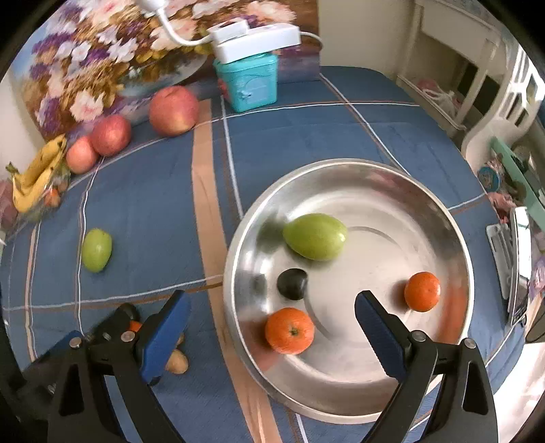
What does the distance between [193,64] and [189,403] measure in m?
0.449

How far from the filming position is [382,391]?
0.120m

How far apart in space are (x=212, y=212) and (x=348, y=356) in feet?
0.607

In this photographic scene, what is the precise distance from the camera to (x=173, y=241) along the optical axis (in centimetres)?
19.3

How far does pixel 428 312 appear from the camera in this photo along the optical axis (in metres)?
0.151

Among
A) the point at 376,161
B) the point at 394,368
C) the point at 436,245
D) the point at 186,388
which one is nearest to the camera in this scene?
the point at 394,368

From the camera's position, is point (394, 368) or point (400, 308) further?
point (400, 308)

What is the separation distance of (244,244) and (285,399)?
0.122 m

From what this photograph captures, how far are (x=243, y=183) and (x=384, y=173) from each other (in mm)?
146

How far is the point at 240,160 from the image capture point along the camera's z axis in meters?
0.225

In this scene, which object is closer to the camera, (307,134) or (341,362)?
(341,362)

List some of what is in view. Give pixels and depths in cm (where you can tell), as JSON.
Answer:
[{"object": "white power strip", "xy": [255, 39]}, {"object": "big steel bowl", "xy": [391, 177], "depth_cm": 18.2}, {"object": "teal box", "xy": [246, 81], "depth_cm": 22.8}, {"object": "green fruit", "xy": [314, 236], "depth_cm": 16.0}]

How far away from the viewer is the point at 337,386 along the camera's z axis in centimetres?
13.2

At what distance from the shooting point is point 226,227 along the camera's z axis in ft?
0.642

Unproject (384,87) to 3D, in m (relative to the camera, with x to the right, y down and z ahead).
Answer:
(0.237, -0.305, 0.311)

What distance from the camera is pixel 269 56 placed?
209 millimetres

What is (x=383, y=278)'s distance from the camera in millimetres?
172

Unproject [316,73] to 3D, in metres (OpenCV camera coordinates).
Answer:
(0.085, -0.299, 0.300)
